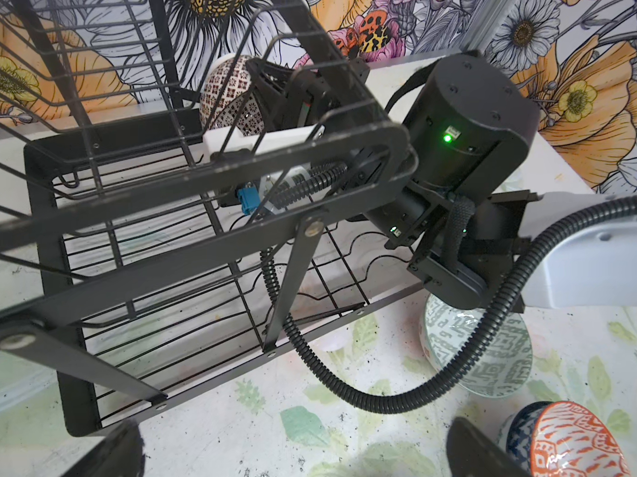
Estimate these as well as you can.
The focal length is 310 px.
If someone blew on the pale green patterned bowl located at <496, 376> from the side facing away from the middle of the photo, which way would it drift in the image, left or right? left
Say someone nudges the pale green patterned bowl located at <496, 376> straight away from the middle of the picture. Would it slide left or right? right
